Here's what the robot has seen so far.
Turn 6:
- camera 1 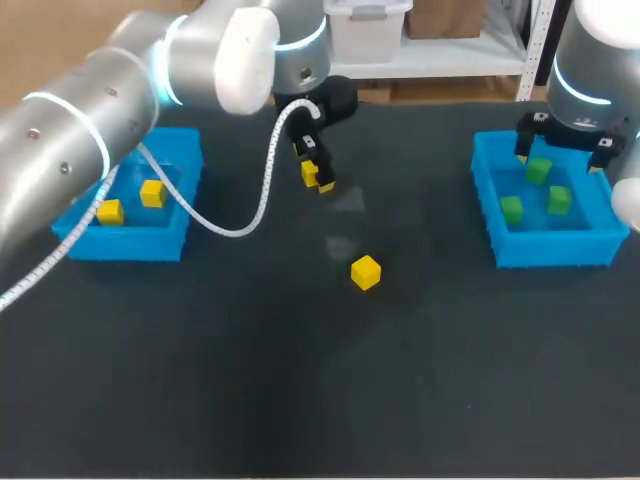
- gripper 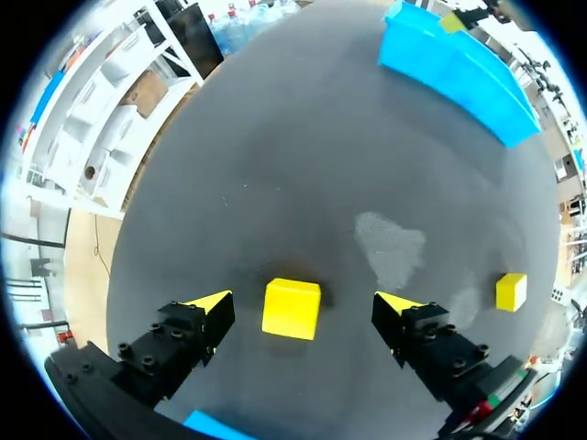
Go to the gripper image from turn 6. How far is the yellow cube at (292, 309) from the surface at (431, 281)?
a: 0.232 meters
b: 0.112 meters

b

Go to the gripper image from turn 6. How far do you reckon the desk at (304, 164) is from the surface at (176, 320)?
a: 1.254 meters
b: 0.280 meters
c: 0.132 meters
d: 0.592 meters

c

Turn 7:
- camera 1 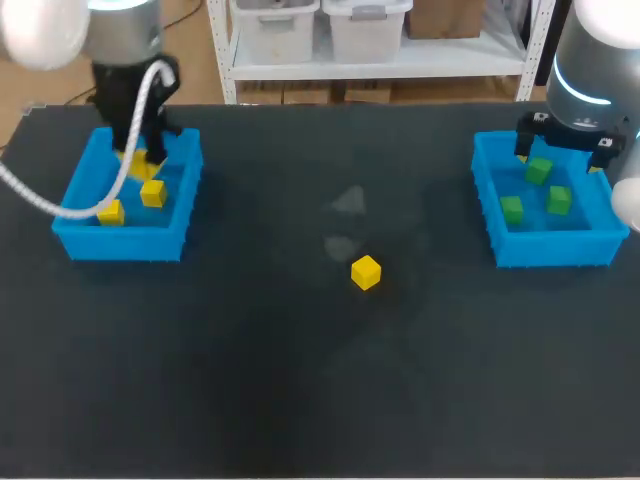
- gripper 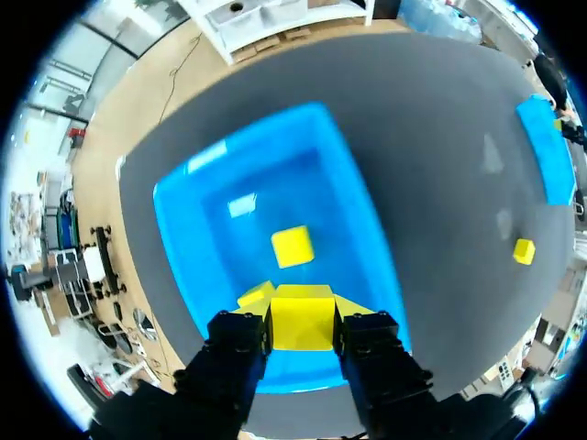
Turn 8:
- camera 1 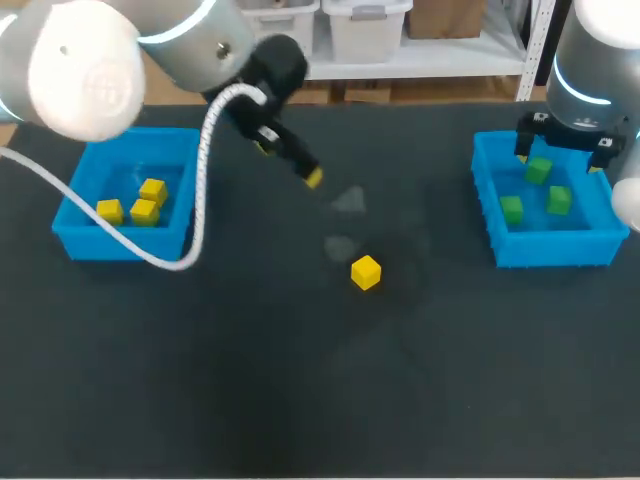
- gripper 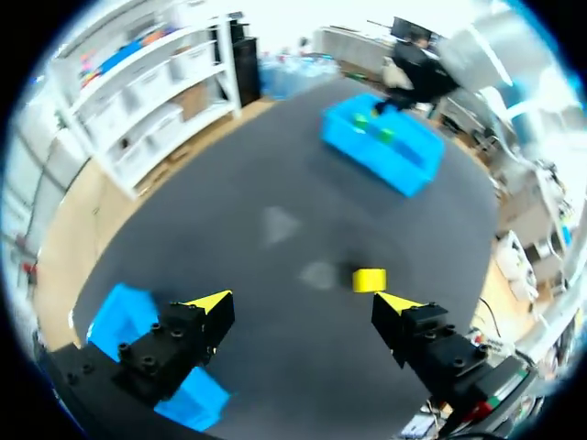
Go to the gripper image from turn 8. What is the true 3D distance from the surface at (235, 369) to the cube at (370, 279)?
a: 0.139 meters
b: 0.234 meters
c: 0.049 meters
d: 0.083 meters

b

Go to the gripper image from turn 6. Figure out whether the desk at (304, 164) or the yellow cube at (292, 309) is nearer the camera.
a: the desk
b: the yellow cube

b

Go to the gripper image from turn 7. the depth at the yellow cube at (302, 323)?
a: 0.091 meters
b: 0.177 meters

a

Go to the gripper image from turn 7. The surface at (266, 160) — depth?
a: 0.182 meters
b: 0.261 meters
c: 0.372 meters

a

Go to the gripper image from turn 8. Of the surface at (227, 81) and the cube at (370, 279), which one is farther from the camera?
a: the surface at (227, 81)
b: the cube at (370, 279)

a

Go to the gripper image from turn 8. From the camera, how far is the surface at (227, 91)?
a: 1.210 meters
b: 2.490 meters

a

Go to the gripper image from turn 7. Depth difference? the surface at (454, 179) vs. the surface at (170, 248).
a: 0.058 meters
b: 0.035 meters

b

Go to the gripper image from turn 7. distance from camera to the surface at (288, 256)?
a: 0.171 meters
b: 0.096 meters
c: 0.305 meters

a

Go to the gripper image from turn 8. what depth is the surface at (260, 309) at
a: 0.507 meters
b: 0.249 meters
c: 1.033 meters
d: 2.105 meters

b

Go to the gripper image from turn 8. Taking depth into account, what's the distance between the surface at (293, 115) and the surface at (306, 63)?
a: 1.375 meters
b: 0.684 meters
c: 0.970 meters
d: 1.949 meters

a

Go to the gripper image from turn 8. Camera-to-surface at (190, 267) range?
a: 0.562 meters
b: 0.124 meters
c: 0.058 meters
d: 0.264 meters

d

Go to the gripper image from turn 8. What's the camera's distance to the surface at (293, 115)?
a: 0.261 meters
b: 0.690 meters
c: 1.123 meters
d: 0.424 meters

d

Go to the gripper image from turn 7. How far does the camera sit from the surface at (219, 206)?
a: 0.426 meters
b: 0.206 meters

b

